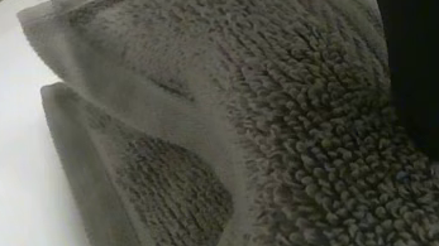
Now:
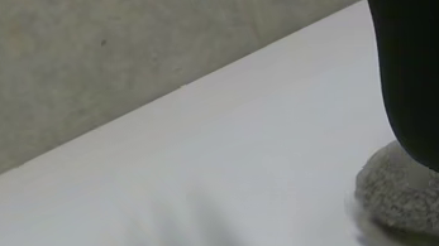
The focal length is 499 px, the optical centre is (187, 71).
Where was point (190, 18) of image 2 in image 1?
out of view
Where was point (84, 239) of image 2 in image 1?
[31, 67]
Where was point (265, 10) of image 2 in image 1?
out of view
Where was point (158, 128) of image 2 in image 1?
out of view
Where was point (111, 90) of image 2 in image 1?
out of view
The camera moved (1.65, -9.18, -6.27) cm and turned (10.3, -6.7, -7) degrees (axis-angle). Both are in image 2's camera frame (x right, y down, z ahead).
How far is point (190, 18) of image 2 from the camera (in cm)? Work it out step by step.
In image 1: out of view, so can't triangulate
Depth ~ 67.6 cm
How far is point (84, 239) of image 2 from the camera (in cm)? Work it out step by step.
In image 1: (31, 67)
Lens distortion: small
With the camera's turn undone = (31, 67) rotated by (-10.3, 6.7, 7) degrees = (88, 141)
Parallax in y = 141 - 239 = -98 px
Pixels from centre = 141 - 71 = 70 px
Depth = (focal length * move down - pixels from centre * move ahead) / parallax = (499 * (-9.18) - 70 * (-6.27)) / (-98) = (-4580.82 - (-438.9)) / (-98) = -4141.92 / (-98) = 42.3 cm
